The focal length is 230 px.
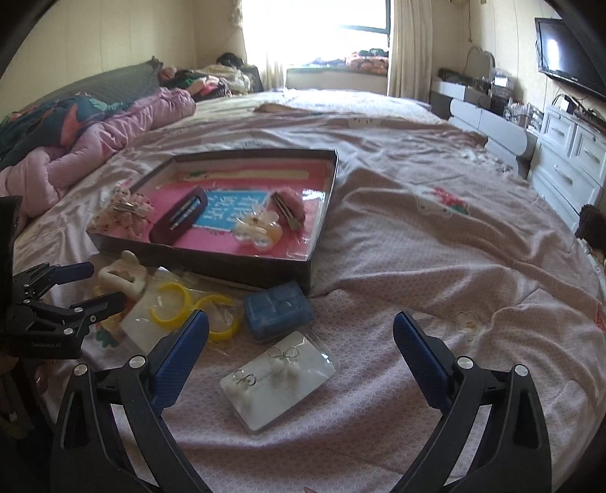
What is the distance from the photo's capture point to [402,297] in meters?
0.167

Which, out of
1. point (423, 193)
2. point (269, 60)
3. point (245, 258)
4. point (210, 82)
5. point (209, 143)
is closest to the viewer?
point (245, 258)

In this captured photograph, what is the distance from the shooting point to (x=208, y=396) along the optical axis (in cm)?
11.8

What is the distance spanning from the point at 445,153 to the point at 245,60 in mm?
2777

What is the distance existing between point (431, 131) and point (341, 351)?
0.655 m

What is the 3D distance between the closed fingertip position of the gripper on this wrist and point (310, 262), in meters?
0.041

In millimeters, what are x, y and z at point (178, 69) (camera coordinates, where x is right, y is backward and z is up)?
(-1218, -1562, 1788)

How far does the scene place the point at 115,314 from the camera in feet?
0.479

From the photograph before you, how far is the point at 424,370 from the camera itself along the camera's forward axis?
0.072 meters

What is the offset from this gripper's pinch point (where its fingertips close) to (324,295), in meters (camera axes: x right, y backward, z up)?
(0.018, -0.052, 0.000)

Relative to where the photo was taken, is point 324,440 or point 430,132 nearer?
point 324,440

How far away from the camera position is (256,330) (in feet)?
0.465

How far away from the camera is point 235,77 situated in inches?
72.19

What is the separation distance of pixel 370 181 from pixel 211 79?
7.151ft

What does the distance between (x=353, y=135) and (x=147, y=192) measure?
0.419 metres

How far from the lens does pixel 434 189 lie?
28.4 centimetres

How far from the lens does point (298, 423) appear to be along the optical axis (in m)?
0.103

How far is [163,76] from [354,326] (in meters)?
2.551

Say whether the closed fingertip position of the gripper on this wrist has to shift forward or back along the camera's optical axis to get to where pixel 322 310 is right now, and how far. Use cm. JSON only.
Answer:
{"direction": "forward", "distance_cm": 4.0}

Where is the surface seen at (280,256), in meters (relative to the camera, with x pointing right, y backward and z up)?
(-0.018, -0.213, -0.007)

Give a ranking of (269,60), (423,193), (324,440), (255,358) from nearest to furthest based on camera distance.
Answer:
1. (324,440)
2. (255,358)
3. (423,193)
4. (269,60)

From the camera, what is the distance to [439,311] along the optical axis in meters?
0.152

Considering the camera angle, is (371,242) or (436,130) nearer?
(371,242)

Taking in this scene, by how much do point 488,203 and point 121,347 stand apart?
46.7 cm

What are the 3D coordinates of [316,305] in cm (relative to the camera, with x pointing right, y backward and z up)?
(1.2, -17.3, -4.3)

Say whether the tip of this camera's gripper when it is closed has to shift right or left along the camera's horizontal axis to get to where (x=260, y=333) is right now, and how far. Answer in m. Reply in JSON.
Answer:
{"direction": "left", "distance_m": 0.027}

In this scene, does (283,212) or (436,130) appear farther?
(436,130)
